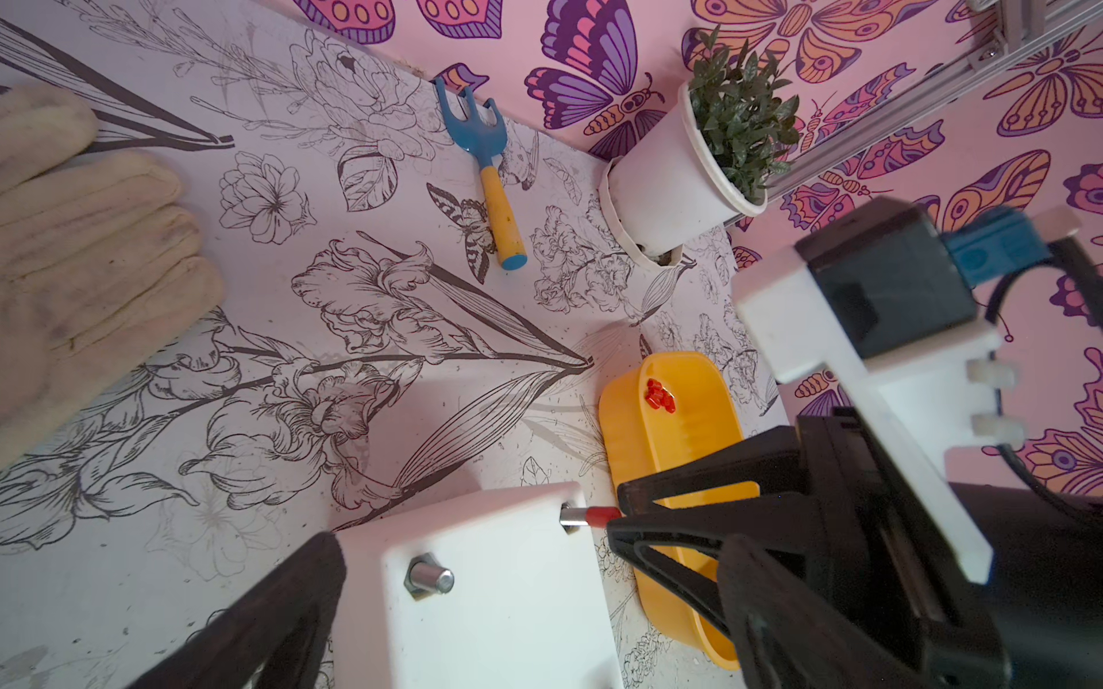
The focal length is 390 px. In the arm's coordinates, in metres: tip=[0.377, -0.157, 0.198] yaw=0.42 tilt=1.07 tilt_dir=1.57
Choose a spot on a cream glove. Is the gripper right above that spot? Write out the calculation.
Cream glove: pixel (89, 239)
Going straight down, the gripper lands at: (415, 551)
Gap right in the picture ≈ -0.153 m
Gap up in the picture ≈ 0.132 m
Picture right, in the arm's axes = (cos(yaw), sin(yaw)) = (cos(0.42), sin(0.42)) = (0.913, 0.408)
Picture up, in the arm's axes = (-sin(yaw), cos(yaw)) = (-0.408, 0.913)
Move = gap right · picture right + gap up · picture up = -0.153 · (0.913, 0.408) + 0.132 · (-0.408, 0.913) = (-0.194, 0.058) m
Goal = tip + move = (0.377, -0.157) + (-0.194, 0.058) = (0.183, -0.099) m
Length of the move = √((-0.194)² + 0.058²) = 0.202 m
Lined up (within 0.02 m)? 0.202 ≥ 0.02, so no
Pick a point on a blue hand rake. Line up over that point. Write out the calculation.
Blue hand rake: pixel (483, 167)
Going straight down, the gripper lands at: (415, 551)
Gap right in the picture ≈ 0.061 m
Gap up in the picture ≈ 0.324 m
Picture right, in the arm's axes = (cos(yaw), sin(yaw)) = (cos(0.42), sin(0.42)) = (0.913, 0.408)
Picture up, in the arm's axes = (-sin(yaw), cos(yaw)) = (-0.408, 0.913)
Move = gap right · picture right + gap up · picture up = 0.061 · (0.913, 0.408) + 0.324 · (-0.408, 0.913) = (-0.076, 0.321) m
Goal = tip + move = (0.377, -0.157) + (-0.076, 0.321) = (0.301, 0.164) m
Length of the move = √((-0.076)² + 0.321²) = 0.330 m
Lined up before moving (within 0.02 m)? 0.330 ≥ 0.02, so no
